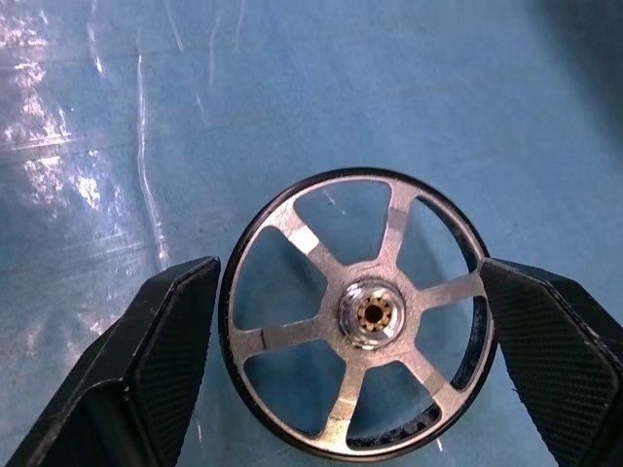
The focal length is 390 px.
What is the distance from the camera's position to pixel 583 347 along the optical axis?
65 mm

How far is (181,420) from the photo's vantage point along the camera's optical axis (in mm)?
74

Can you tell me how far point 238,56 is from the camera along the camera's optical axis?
0.16 meters

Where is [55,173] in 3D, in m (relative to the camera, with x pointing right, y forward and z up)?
(-0.081, 0.123, 0.020)

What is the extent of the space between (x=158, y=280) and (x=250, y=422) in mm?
56

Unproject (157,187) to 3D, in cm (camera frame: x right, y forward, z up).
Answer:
(-5.1, 13.2, 1.6)

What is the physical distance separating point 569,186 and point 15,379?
0.817 feet

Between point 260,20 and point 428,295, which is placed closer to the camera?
point 428,295

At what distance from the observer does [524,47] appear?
237 millimetres

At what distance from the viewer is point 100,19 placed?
149 mm

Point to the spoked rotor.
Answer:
(357,313)

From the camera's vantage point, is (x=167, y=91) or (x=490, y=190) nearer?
(x=167, y=91)

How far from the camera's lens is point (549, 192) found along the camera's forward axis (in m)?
0.20

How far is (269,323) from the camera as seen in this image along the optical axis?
0.401 feet

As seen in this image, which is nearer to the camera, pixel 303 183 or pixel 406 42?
pixel 303 183

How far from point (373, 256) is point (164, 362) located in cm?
9.5

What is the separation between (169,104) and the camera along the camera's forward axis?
145 mm
